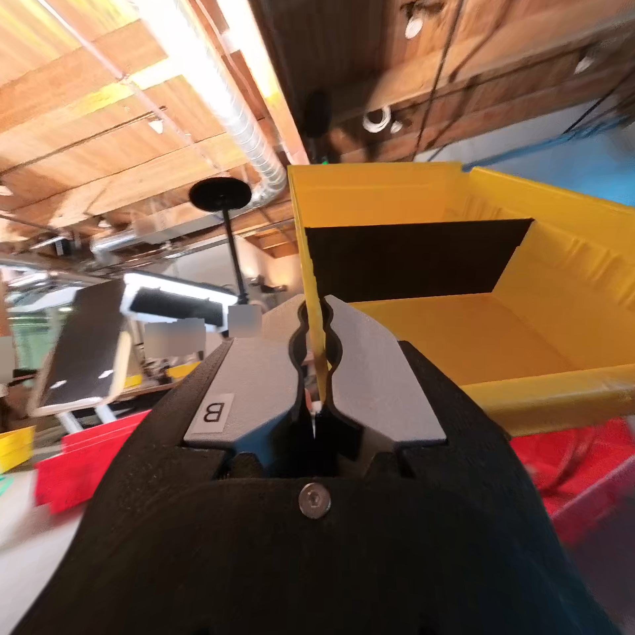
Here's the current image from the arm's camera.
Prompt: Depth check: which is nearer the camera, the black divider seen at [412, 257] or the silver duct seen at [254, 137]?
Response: black divider

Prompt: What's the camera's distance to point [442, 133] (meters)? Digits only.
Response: 3.932

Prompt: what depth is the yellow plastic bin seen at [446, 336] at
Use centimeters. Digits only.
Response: 22.1

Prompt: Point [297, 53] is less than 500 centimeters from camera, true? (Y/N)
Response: Y

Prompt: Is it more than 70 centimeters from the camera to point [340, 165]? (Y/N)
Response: N

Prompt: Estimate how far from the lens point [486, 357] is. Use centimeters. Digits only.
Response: 20.4

